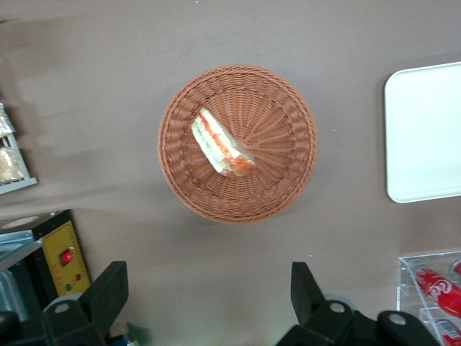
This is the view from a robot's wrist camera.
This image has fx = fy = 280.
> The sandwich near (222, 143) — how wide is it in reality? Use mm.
Best guess: 55 millimetres.
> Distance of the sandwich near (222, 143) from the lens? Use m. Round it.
Roughly 0.46 metres.
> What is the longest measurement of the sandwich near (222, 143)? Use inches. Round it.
I'd put the sandwich near (222, 143) at 6 inches.
